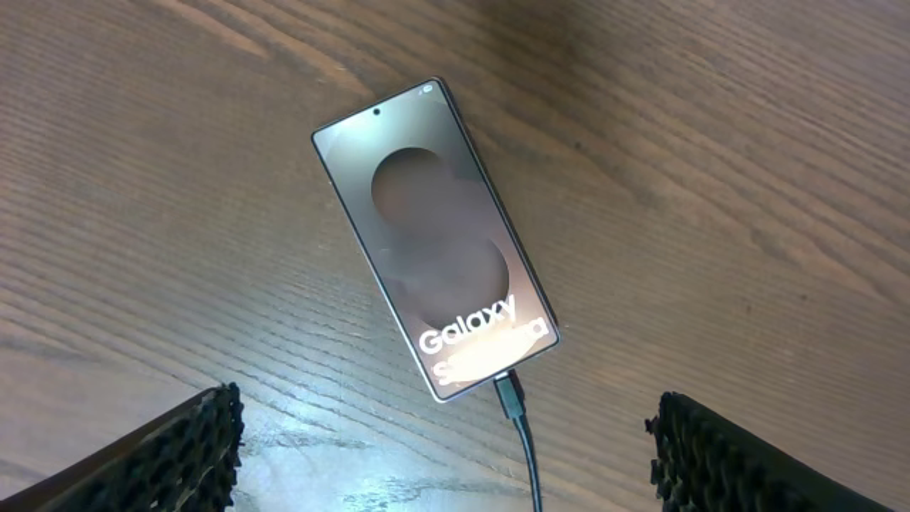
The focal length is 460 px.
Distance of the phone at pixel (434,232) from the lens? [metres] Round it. around 0.25 m
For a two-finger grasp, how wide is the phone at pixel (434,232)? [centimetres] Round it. around 8 cm
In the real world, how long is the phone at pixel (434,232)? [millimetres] around 162 mm
